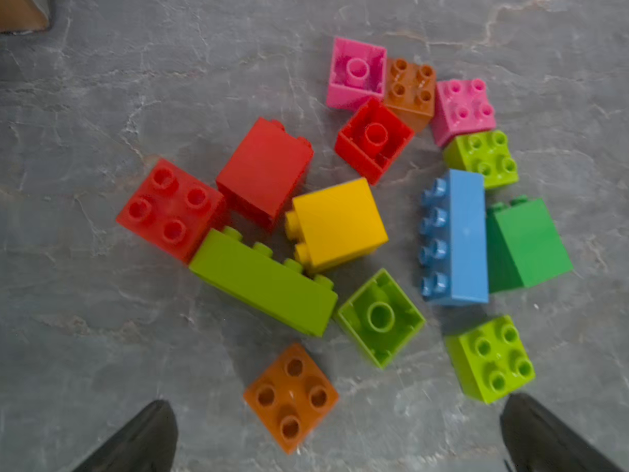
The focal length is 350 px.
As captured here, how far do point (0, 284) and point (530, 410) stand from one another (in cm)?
21.9

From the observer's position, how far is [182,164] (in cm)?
19.5

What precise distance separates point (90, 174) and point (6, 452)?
0.121 m

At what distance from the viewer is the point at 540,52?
0.810 feet

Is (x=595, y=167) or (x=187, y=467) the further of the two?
(x=595, y=167)

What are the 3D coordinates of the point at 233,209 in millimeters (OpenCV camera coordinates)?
(-44, -13, 191)

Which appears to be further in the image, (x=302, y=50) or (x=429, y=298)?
(x=302, y=50)

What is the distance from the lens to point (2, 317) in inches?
6.67

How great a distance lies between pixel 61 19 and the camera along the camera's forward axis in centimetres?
20.6

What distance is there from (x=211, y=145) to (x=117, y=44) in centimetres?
8.0

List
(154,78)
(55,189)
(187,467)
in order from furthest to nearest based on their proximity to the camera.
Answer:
(154,78)
(55,189)
(187,467)

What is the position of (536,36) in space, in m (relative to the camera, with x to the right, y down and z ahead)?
(0.169, -0.142, 0.250)

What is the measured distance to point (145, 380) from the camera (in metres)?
0.170

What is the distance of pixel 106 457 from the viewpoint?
7.8cm

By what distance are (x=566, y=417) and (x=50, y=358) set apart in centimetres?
26.4

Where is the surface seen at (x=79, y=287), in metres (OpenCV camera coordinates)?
(-0.113, 0.023, 0.176)

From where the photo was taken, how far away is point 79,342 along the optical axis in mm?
170

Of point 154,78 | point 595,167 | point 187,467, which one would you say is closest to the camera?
point 187,467

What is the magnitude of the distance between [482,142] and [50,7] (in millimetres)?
261

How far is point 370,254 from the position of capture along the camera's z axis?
19.6 cm

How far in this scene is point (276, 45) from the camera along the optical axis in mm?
221

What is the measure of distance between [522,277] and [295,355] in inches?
4.64

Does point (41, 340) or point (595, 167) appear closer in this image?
point (41, 340)
